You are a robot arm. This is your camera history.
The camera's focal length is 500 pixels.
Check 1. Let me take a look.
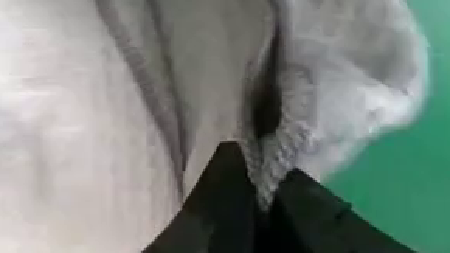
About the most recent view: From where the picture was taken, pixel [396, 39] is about 0.143 metres away.
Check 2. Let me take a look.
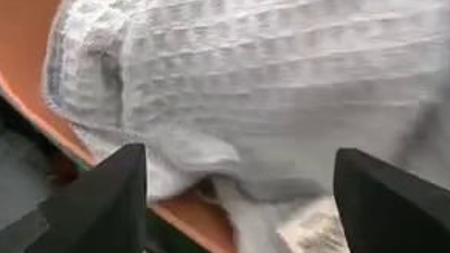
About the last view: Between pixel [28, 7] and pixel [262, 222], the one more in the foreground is pixel [262, 222].
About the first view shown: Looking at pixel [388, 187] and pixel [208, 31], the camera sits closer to pixel [208, 31].
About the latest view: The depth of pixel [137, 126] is 0.158 metres.
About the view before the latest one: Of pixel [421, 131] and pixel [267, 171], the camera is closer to pixel [267, 171].
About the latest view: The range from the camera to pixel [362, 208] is 0.101 metres.
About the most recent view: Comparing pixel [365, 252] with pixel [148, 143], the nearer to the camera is pixel [365, 252].
